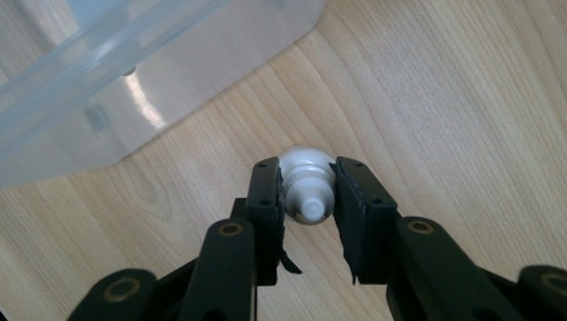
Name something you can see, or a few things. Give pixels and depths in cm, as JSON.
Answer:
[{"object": "small white bottle", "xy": [306, 183], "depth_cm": 9.3}]

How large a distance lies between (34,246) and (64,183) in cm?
4.3

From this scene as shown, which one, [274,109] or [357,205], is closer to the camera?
[357,205]

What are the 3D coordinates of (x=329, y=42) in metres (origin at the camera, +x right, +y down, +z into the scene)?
(0.025, -0.064, 0.156)

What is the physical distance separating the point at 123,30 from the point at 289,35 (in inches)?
3.55

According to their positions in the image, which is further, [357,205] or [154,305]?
[357,205]

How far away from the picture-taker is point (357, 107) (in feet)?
0.523

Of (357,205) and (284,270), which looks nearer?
(357,205)

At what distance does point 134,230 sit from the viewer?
0.549 ft

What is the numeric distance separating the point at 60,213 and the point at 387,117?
0.194m

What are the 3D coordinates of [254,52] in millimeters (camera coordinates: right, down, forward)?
(-15, -58, 157)

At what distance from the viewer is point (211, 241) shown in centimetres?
6.6

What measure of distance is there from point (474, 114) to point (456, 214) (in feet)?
0.187

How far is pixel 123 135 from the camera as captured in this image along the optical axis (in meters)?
0.162

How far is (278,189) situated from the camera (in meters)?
0.089

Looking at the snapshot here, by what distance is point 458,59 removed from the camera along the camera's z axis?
0.156 m

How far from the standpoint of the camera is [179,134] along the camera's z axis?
162 mm

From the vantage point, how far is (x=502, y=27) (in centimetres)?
15.5
